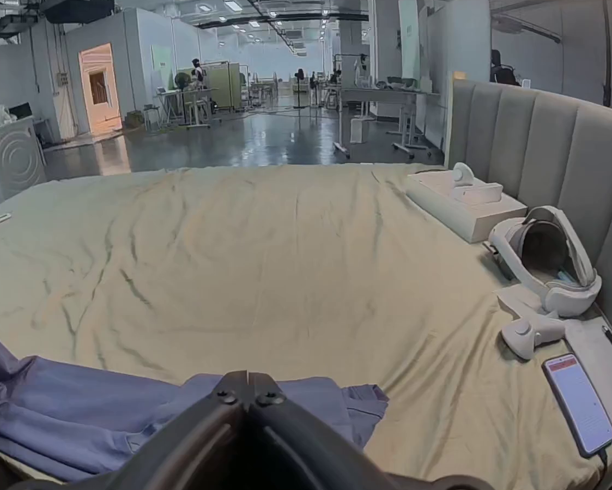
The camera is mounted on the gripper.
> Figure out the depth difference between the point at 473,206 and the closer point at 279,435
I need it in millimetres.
608 millimetres
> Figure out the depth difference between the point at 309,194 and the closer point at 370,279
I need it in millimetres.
344 millimetres
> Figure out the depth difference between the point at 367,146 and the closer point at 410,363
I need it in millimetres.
3305 millimetres
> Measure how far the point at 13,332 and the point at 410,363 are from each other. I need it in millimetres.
613 millimetres
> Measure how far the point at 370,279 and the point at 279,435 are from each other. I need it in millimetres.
471 millimetres
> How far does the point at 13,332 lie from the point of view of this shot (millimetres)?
339 millimetres
